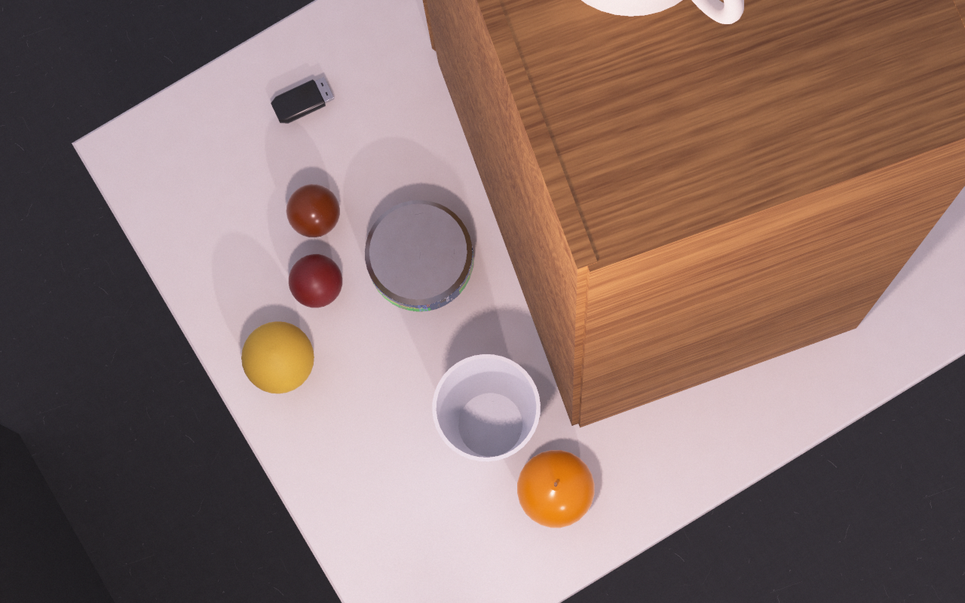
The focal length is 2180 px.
Operator: Compute the depth of the ball at (313, 210) in camera coordinates. In m, please.
Robot: 1.72 metres, roughly.
Operator: Compute the depth of the can at (419, 255) in camera coordinates. In m, please.
Robot: 1.71 metres, roughly.
Operator: Compute the depth of the point at (801, 535) in camera coordinates. In m, please.
Robot: 2.51 metres, roughly.
Operator: Compute the depth of the cup at (486, 408) in camera coordinates. In m, please.
Robot: 1.72 metres, roughly.
Operator: Compute the depth of the point at (240, 494) in camera coordinates. In m, please.
Robot: 2.54 metres, roughly.
Operator: Compute the depth of the point at (782, 350) in camera coordinates. In m, please.
Robot: 1.70 metres, roughly.
Operator: What's the camera's distance to the point at (548, 577) (m)?
Robot: About 1.70 metres.
